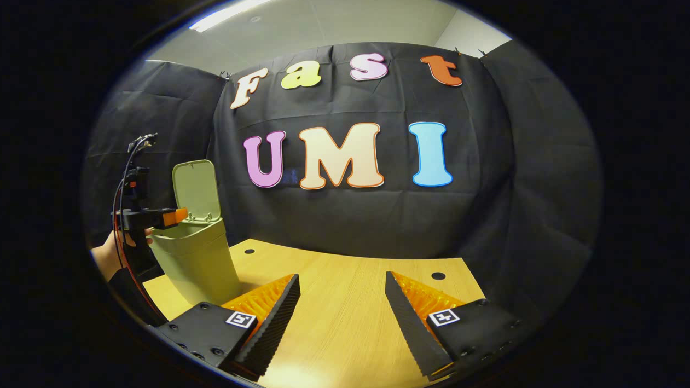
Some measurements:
Query: Give me the range from the camera to the desk at (x=343, y=302). Tell me briefly.
Result: Somewhere near 422 millimetres.
Query: Which one is more in the foreground, the spot at (x=349, y=127) or the spot at (x=224, y=297)? Tell me briefly.
Result: The spot at (x=224, y=297), by the look of it.
Query: Compare the depth of the spot at (x=316, y=324) and the spot at (x=238, y=265); which is closer to the camera? Tell me briefly.
Result: The spot at (x=316, y=324), by the look of it.
Query: For this image, determine the depth of the spot at (x=364, y=97). Tell me briefly.
Result: It's about 658 millimetres away.
Query: Depth to the spot at (x=432, y=204), please. Tell me briefly.
Result: I'd estimate 642 millimetres.
Query: Compute the depth of the spot at (x=329, y=134) in camera coordinates. Tell me briefly.
Result: I'd say 709 millimetres.
Query: how far the spot at (x=224, y=297) from the desk at (x=343, y=302)
Tell me briefly.
Result: That's roughly 347 millimetres.
Query: How far do you reckon the spot at (x=364, y=97) is from the spot at (x=329, y=134)? Tell me briefly.
Result: Roughly 239 millimetres.
